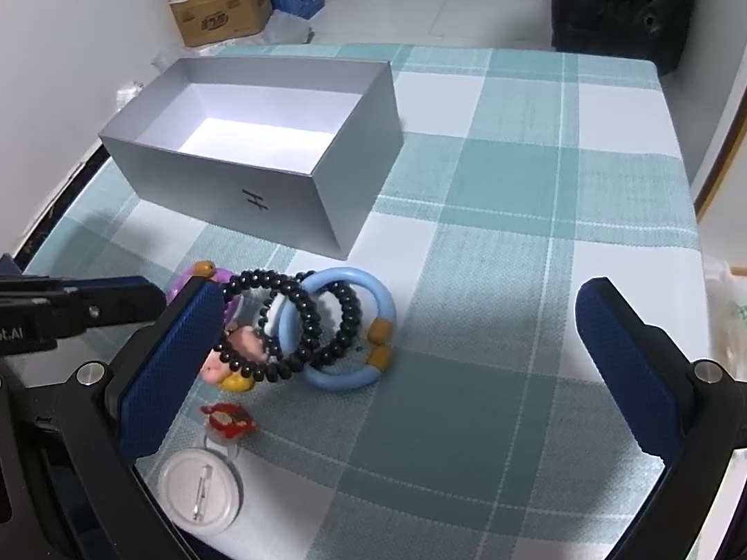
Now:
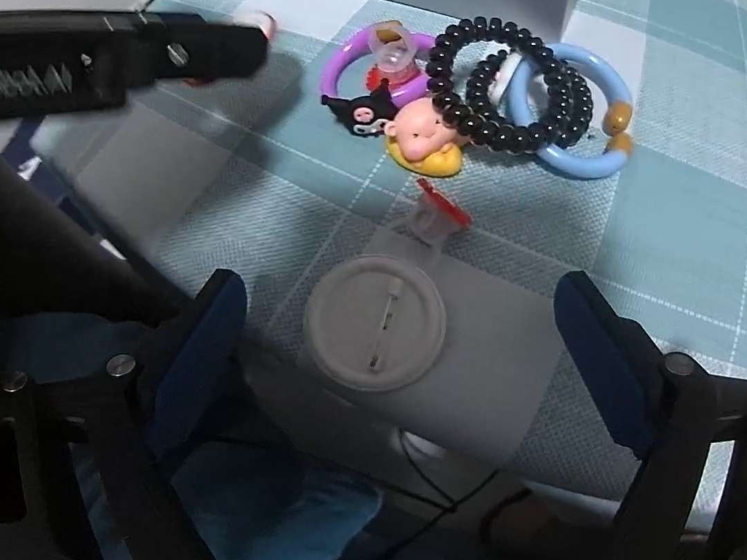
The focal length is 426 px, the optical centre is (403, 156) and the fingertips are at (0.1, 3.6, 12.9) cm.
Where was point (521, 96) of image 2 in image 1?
[287, 328]
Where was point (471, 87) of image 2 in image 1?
[261, 316]
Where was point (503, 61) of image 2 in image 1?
[272, 301]
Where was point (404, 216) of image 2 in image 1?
[216, 421]
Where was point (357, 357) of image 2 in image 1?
[186, 512]
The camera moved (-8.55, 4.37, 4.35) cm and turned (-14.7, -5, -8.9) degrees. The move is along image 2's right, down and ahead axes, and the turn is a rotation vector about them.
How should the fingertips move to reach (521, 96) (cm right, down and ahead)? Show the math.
Match in image 1: (287, 328)
Lens distortion: too large to triangulate
Depth by eye ~ 14.4 cm
Right of the camera = (x - centre x) * depth / focal length = (521 - 403) * 14.4 / 426 = 4.0 cm
Down from the camera = (y - centre y) * depth / focal length = (96 - 156) * 14.4 / 426 = -2.0 cm
From the fingertips = (right, down, depth) - fingertips = (4.0, -2.0, 14.4) - (0.1, 3.6, 12.9) = (3.9, -5.6, 1.5) cm
Would closing now pinch that exact spot? no
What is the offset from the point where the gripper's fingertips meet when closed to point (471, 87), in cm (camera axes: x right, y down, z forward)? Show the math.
Match in image 1: (261, 316)
Lens distortion: too large to triangulate
Depth by eye ~ 15.5 cm
Right of the camera = (x - centre x) * depth / focal length = (471 - 403) * 15.5 / 426 = 2.5 cm
Down from the camera = (y - centre y) * depth / focal length = (87 - 156) * 15.5 / 426 = -2.5 cm
From the fingertips = (right, down, depth) - fingertips = (2.5, -2.5, 15.5) - (0.1, 3.6, 12.9) = (2.4, -6.1, 2.6) cm
Would closing now pinch that exact spot? no
